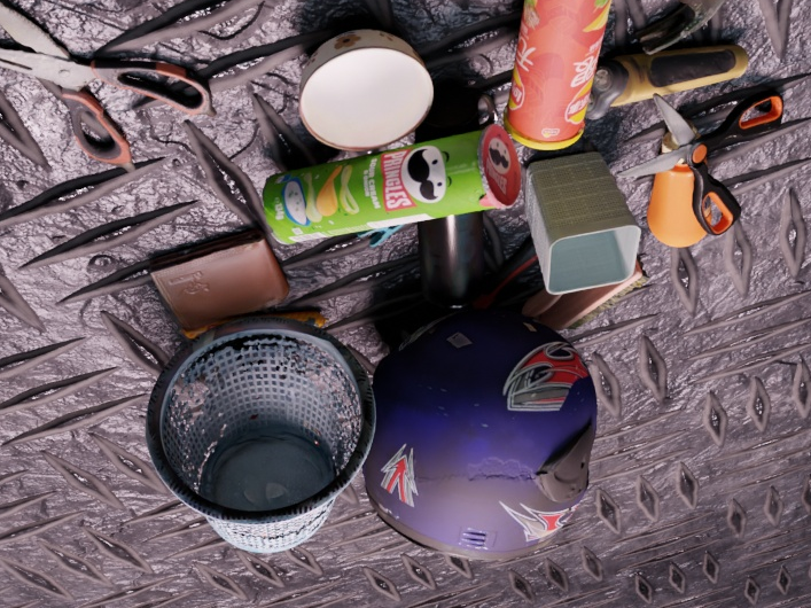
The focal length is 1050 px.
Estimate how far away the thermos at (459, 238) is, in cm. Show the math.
Edge pixels: (452, 80), (462, 305)
Actual size parallel to the image plane ≈ 22.0 cm
Size in the image = √((462 − 452)² + (305 − 80)²) = 225 px
Depth = focal length × actual size ÷ size in the image = 1050 × 22.0 ÷ 225 = 102.7 cm
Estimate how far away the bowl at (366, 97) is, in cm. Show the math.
Edge pixels: (299, 90), (433, 90)
Actual size parallel to the image plane ≈ 11.4 cm
Size in the image = 433 − 299 = 134 px
Depth = focal length × actual size ÷ size in the image = 1050 × 11.4 ÷ 134 = 89.3 cm
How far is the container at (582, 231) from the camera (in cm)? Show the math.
Edge pixels: (568, 154), (601, 287)
Actual size parallel to the image plane ≈ 13.6 cm
Size in the image = √((601 − 568)² + (287 − 154)²) = 137 px
Depth = focal length × actual size ÷ size in the image = 1050 × 13.6 ÷ 137 = 104.2 cm
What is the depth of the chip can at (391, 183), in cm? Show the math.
Edge pixels: (264, 220), (520, 160)
Actual size parallel to the image plane ≈ 23.4 cm
Size in the image = √((520 − 264)² + (220 − 160)²) = 263 px
Depth = focal length × actual size ÷ size in the image = 1050 × 23.4 ÷ 263 = 93.4 cm
